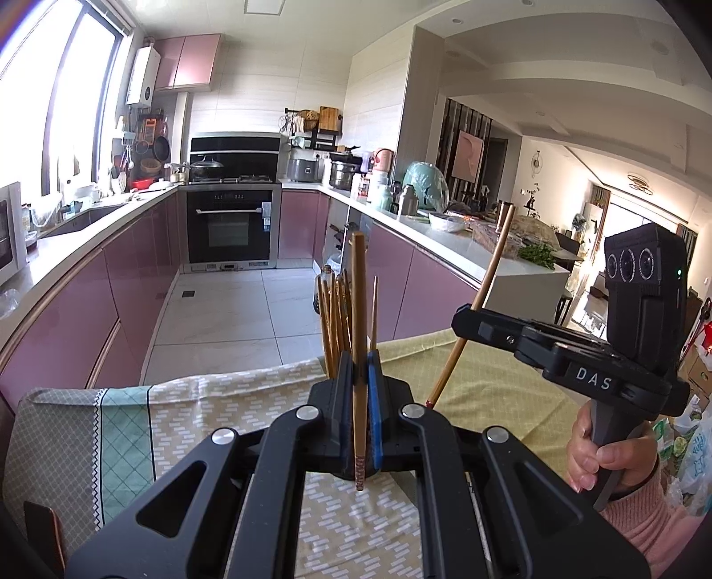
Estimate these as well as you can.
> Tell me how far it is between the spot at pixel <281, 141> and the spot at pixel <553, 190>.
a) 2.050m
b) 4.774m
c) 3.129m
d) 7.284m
b
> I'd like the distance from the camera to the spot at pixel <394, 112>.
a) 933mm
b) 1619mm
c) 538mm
b
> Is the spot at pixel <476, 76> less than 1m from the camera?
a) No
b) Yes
a
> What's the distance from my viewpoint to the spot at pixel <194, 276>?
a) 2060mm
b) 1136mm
a
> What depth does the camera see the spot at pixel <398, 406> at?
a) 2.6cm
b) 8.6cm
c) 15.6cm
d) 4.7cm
b
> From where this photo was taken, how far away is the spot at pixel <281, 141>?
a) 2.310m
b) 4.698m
a
